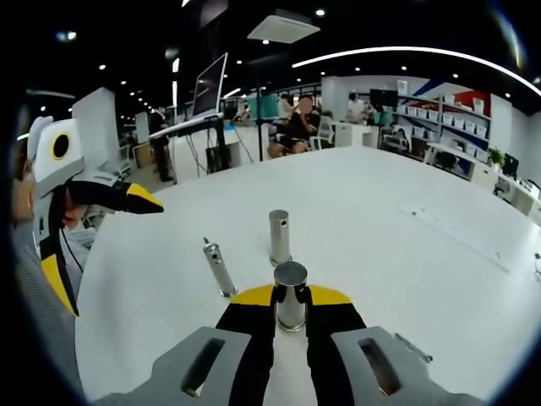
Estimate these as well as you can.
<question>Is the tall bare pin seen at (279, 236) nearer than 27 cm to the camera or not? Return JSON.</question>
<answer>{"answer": true}</answer>
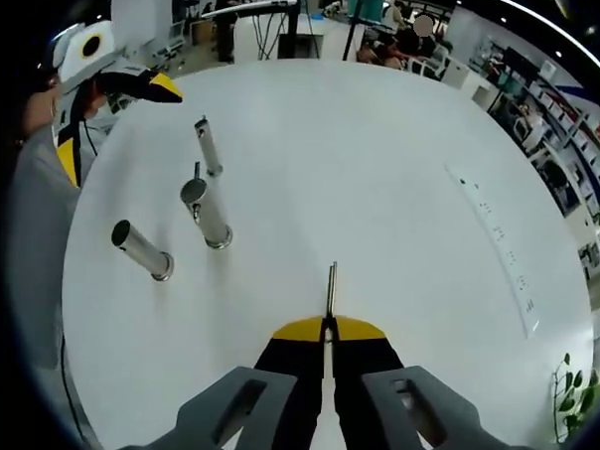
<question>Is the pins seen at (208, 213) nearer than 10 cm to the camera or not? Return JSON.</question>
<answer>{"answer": false}</answer>
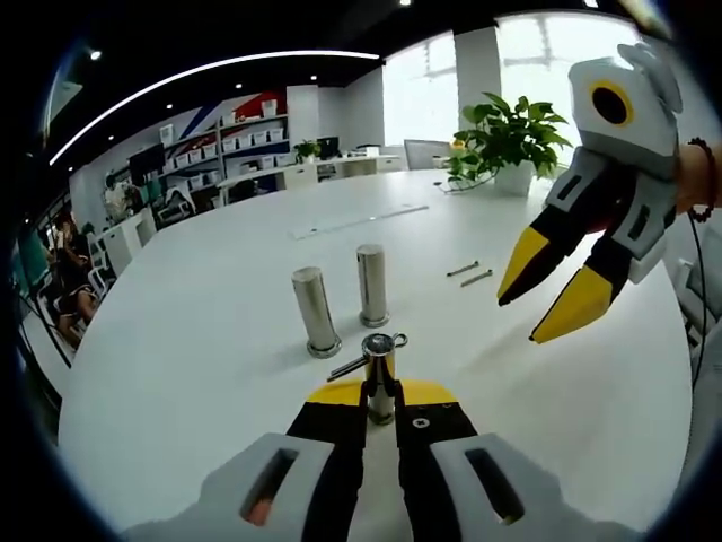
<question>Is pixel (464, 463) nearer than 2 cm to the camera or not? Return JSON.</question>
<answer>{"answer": false}</answer>
